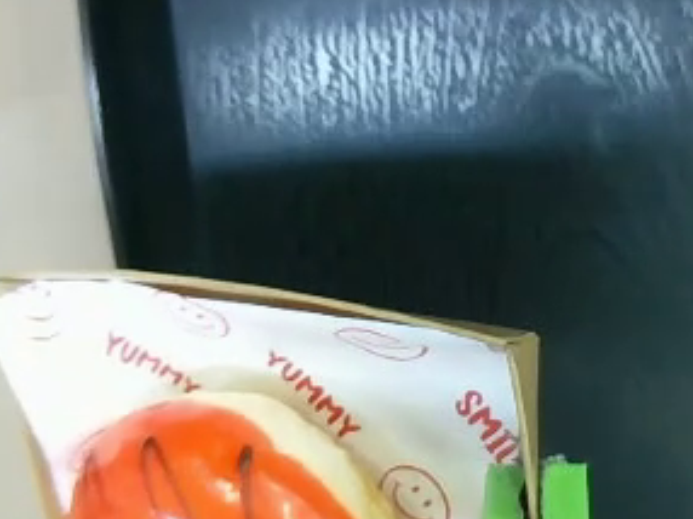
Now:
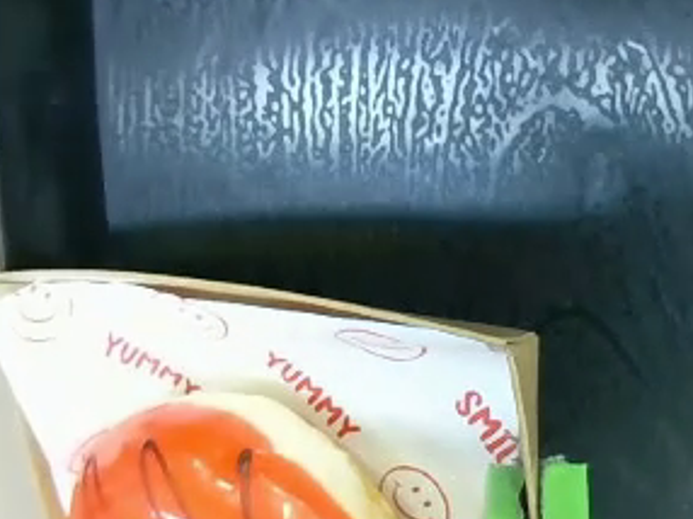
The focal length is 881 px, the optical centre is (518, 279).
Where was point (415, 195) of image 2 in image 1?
[451, 151]
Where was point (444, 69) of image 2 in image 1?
[472, 46]
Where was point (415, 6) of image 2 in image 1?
out of view
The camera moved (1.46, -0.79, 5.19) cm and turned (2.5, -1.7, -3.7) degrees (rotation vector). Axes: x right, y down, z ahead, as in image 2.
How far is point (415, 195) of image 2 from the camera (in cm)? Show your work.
Same point in image 1: (451, 151)
Lens distortion: small
Corrected for the turn = (451, 151) rotated by (-2.5, 1.7, 3.7) degrees = (485, 187)
Shift in x = 485 - 415 = 70 px
Pixels from centre = 485 - 518 = -33 px
Depth = (focal length * move right - pixels from centre * move ahead) / shift = (881 * 1.46 - (-33) * 5.19) / 70 = (1286.26 - (-171.27)) / 70 = 1457.53 / 70 = 20.8 cm
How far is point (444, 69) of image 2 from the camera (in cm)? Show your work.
Same point in image 1: (472, 46)
Lens distortion: small
Corrected for the turn = (472, 46) rotated by (-2.5, 1.7, 3.7) degrees = (512, 85)
Shift in x = 512 - 444 = 68 px
Pixels from centre = 512 - 518 = -6 px
Depth = (focal length * move right - pixels from centre * move ahead) / shift = (881 * 1.46 - (-6) * 5.19) / 68 = (1286.26 - (-31.14)) / 68 = 1317.4 / 68 = 19.4 cm
